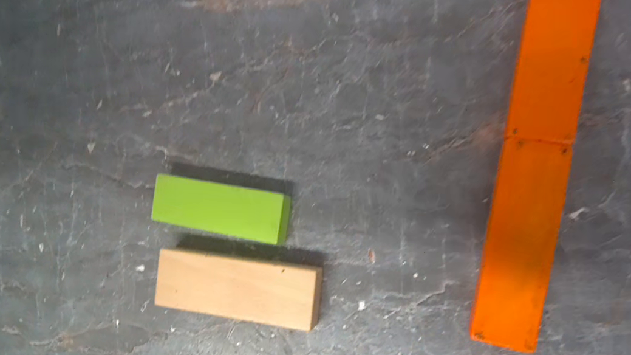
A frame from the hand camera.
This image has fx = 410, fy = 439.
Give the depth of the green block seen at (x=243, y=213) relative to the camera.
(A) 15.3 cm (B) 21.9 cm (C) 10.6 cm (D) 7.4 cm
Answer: B
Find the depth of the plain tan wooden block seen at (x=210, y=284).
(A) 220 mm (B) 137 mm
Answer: A
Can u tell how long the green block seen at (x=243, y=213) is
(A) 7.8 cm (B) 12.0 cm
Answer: A
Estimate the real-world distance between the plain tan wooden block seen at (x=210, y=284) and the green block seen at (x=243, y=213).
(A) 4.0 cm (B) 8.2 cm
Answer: A
